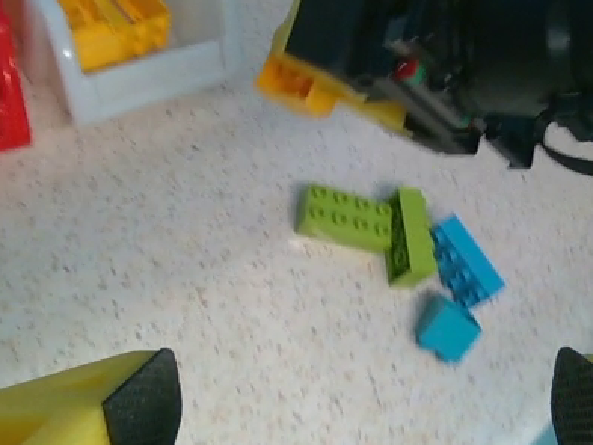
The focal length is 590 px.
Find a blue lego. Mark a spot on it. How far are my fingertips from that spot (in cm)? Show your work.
Where the fingertips would meet: at (367, 383), depth ≈ 9.3 cm
Blue lego: at (468, 273), depth ≈ 40.9 cm
Forward = object depth - fingertip depth = 40.9 - 9.3 = 31.6 cm
Right of the fingertips ≈ 7.5 cm
Down from the fingertips ≈ 3.9 cm
Total distance = sqrt(forward^2 + right^2 + down^2) = sqrt(31.6^2 + 7.5^2 + 3.9^2) = 32.7 cm
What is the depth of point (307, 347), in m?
0.36
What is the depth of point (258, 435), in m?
0.32
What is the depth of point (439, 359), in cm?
39.6
